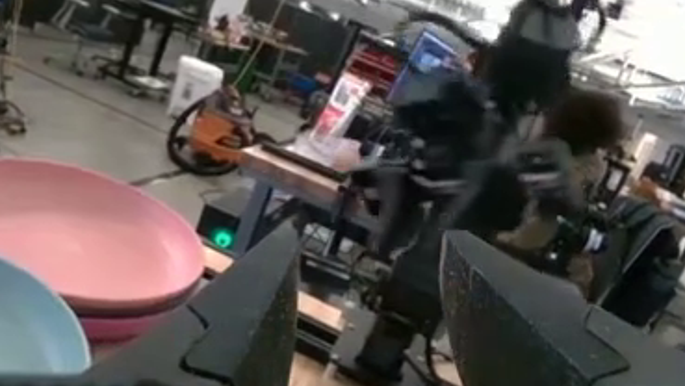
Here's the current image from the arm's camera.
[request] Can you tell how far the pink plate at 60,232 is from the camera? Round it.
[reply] approximately 48 cm
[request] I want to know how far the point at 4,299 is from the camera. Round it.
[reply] approximately 33 cm
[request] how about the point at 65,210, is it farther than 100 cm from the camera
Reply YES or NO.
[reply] NO
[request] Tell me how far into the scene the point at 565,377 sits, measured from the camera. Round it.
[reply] approximately 7 cm
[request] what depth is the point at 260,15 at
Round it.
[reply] approximately 569 cm
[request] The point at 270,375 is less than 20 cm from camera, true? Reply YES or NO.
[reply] YES
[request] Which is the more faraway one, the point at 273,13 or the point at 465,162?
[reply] the point at 273,13
